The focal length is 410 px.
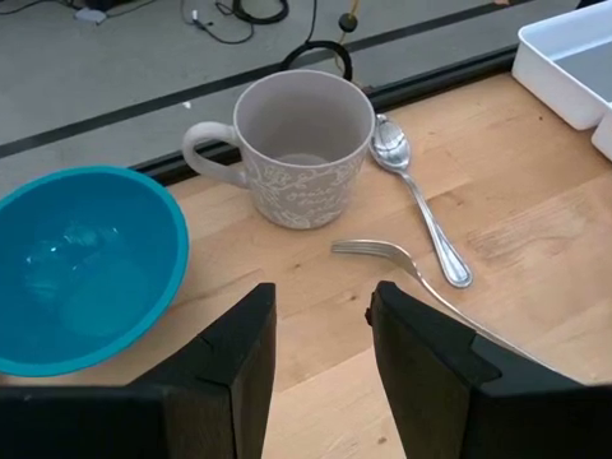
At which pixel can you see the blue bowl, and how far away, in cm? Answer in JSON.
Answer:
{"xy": [63, 267], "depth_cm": 30.5}

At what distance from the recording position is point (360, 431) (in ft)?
0.900

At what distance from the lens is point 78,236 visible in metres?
0.308

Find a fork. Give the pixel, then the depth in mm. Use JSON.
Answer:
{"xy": [400, 256], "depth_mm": 337}

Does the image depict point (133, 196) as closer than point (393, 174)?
Yes

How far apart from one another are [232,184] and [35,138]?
1.576m

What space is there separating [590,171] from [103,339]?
17.92 inches

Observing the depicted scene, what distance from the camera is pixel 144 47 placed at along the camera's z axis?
6.085 ft

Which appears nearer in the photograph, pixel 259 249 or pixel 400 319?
pixel 400 319

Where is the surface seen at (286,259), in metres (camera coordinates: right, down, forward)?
(-0.017, 0.025, 0.341)

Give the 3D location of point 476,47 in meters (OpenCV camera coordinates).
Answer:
(0.779, -0.835, 1.941)

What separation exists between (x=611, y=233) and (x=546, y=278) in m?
0.083

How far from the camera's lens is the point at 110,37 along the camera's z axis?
189.4cm

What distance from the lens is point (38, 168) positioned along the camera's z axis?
1453 millimetres

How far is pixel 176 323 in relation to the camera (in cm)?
30.7

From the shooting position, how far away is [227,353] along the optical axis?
0.066 m

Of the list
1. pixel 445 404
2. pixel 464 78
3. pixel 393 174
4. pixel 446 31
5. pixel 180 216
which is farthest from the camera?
pixel 446 31

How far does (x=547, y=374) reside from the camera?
0.063 meters

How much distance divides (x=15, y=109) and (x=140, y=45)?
0.609 metres
